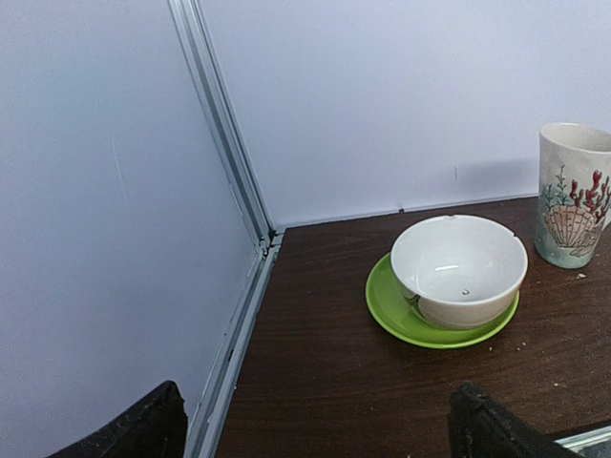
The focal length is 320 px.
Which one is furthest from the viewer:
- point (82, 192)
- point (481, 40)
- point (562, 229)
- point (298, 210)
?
point (298, 210)

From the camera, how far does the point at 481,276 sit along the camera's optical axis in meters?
0.27

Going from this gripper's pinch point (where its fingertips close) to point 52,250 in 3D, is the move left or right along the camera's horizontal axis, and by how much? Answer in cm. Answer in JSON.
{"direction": "left", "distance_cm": 17.9}

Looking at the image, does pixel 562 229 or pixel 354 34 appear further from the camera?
pixel 354 34

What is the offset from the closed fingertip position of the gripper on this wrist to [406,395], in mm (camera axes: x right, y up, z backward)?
(72, -71, -133)

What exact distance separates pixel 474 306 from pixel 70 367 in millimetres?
287

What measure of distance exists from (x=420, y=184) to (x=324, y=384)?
323 millimetres

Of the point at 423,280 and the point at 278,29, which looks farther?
the point at 278,29

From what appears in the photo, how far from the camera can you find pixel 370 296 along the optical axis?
0.30m

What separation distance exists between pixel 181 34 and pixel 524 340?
520mm

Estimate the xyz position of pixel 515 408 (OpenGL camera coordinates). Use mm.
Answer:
(152, -128, -186)

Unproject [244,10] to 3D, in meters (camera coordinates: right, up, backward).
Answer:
(-0.092, 0.304, -0.349)

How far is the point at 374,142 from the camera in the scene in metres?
0.43

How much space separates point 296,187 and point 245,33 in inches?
9.40

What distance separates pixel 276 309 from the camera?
34.7cm

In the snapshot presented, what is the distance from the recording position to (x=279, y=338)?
0.31 metres

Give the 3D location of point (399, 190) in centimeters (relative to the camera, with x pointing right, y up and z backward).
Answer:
(12.9, 7.2, -46.5)

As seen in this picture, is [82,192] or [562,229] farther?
[562,229]

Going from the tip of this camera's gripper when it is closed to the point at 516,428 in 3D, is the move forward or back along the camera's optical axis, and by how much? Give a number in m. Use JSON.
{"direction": "back", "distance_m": 0.034}

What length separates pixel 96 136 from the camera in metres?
0.22

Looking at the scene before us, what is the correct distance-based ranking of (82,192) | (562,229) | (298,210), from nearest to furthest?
(82,192), (562,229), (298,210)

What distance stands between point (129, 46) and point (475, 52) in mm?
418

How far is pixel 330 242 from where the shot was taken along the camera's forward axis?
1.410ft

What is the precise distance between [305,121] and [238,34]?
15.7 centimetres

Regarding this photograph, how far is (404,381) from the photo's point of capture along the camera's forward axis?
0.780 ft

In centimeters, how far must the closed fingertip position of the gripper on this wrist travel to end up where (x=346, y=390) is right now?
16.9

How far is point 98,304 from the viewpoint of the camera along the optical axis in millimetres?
204
